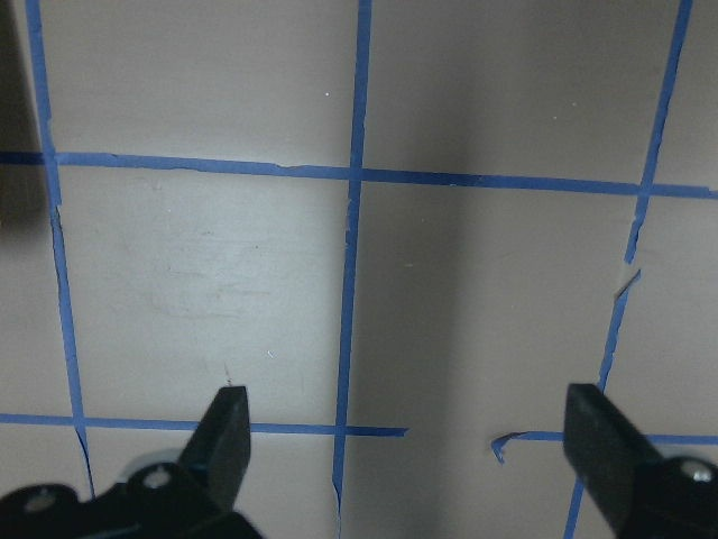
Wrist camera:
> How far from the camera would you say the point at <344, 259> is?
about 43.7 cm
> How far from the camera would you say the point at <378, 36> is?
about 39.6 cm
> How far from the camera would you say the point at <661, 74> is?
about 40.9 cm
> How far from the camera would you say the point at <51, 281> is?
about 43.3 cm
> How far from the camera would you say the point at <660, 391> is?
about 47.1 cm
